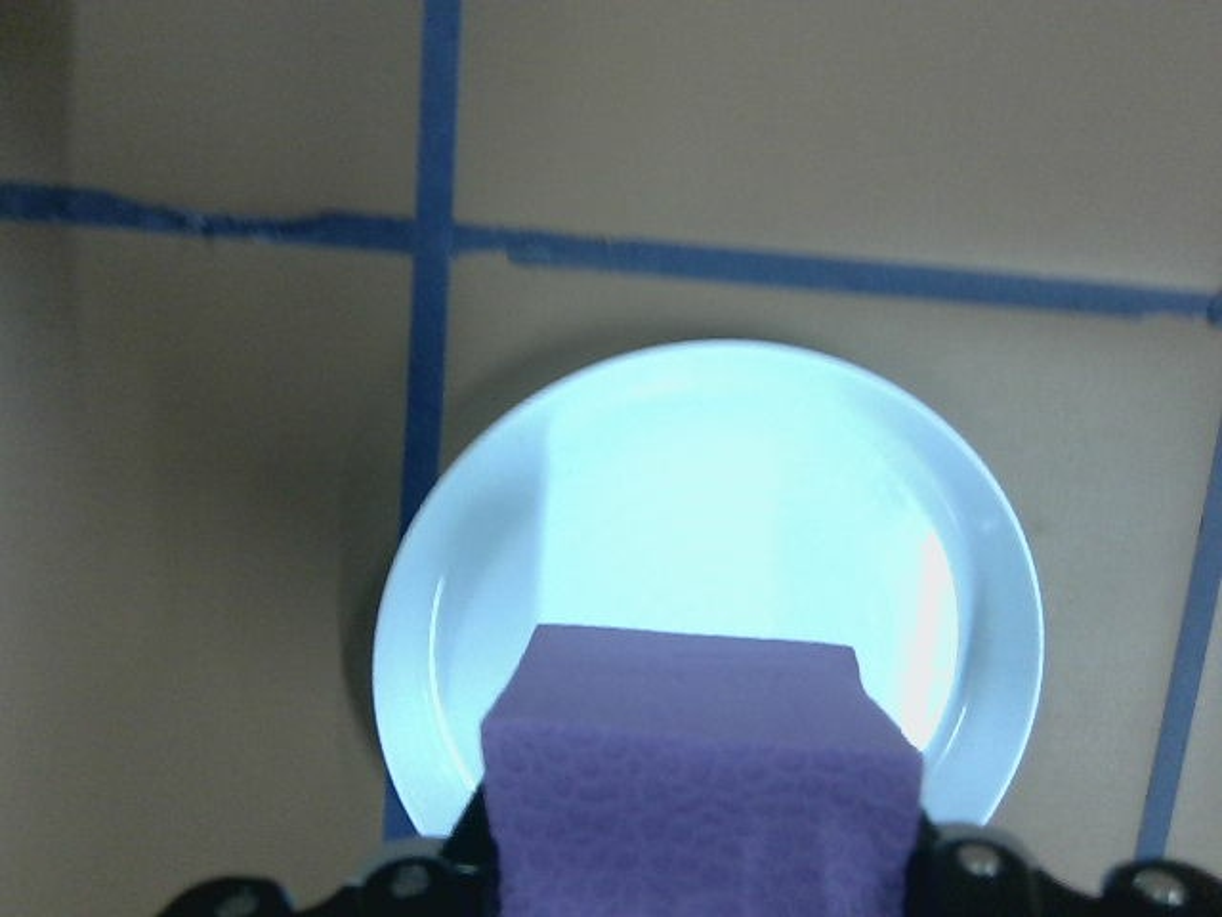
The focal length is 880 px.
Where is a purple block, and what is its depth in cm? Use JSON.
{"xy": [697, 767], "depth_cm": 11.7}
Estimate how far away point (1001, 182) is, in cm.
25.2
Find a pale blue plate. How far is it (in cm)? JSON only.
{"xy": [984, 575], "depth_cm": 26.1}
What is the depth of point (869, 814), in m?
0.116
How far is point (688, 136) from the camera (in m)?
0.245
